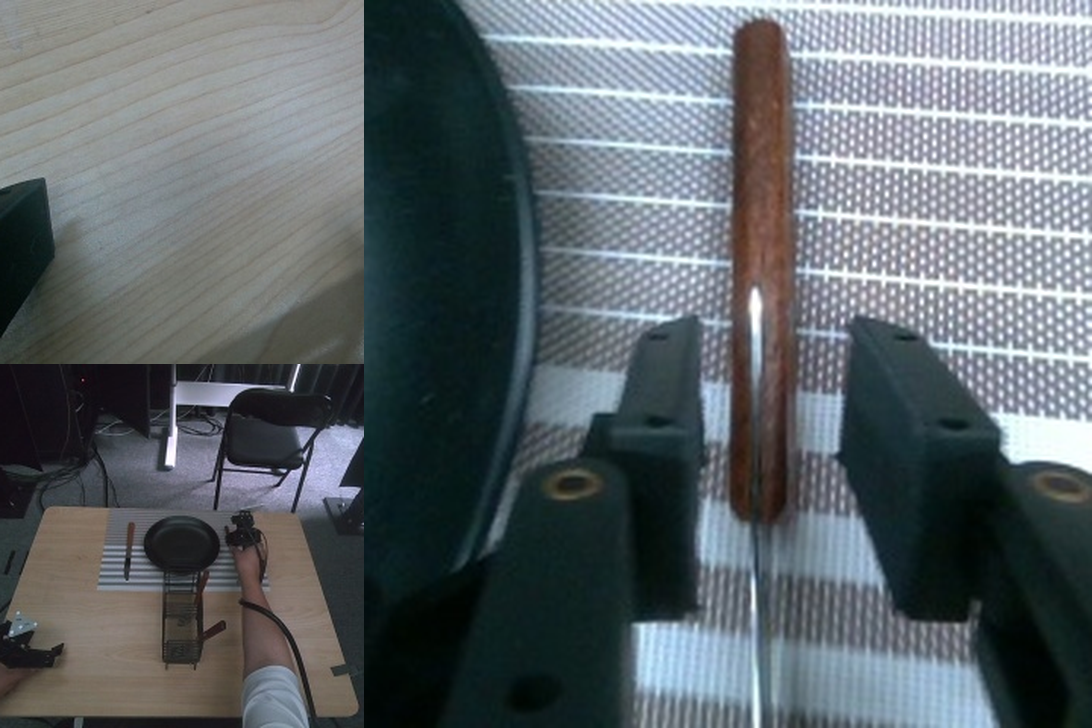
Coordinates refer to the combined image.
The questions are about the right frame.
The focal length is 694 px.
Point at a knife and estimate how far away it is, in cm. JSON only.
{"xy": [760, 233], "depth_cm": 12.5}
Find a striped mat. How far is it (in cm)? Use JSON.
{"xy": [1023, 172], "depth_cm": 14.1}
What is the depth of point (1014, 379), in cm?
13.1
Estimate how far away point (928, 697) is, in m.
0.119
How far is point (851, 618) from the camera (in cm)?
12.3
